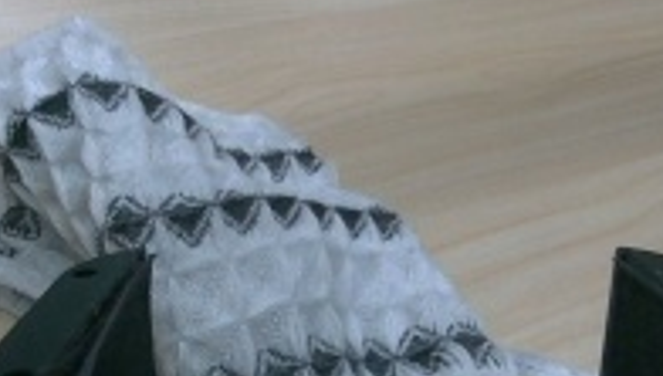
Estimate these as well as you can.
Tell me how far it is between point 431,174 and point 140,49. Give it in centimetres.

10.6 centimeters

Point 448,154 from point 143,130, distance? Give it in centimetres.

10.6 centimeters

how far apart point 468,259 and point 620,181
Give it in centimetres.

6.6 centimeters

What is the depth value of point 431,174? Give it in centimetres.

22.4 centimeters

